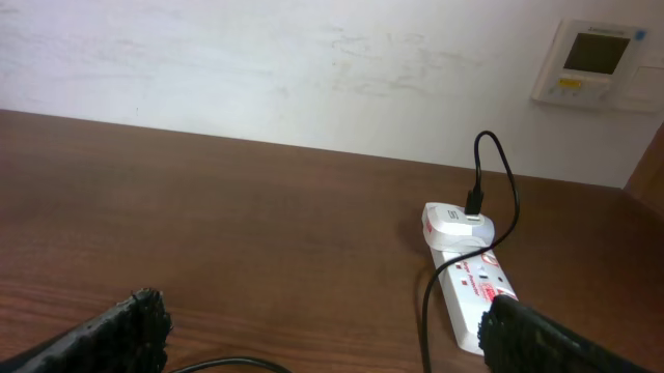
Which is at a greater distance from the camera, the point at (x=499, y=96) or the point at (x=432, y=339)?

That would be the point at (x=499, y=96).

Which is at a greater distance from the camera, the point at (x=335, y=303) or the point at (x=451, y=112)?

That would be the point at (x=451, y=112).

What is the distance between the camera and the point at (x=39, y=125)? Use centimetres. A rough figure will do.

I'd estimate 58 cm.

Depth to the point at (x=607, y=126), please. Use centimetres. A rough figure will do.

It's roughly 59 cm from the lens.

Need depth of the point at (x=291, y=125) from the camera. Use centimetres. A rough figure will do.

The point at (x=291, y=125) sits about 61 cm away.

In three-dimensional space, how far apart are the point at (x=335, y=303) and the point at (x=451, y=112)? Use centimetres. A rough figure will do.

Roughly 42 cm in a straight line.

